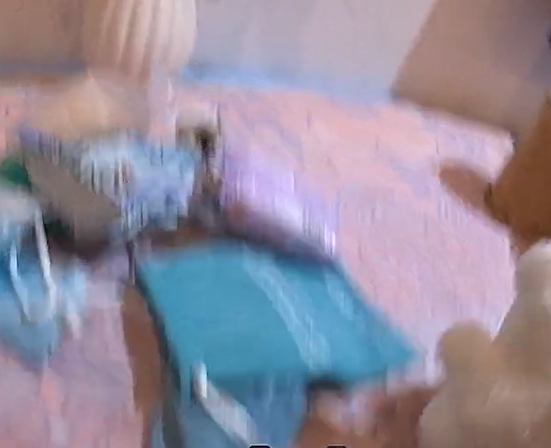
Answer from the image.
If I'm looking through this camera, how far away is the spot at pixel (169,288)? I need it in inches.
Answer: 8.9
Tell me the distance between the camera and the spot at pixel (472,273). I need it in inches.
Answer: 13.8
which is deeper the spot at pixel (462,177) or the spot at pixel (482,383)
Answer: spot at pixel (462,177)
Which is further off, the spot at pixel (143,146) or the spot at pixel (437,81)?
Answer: spot at pixel (437,81)
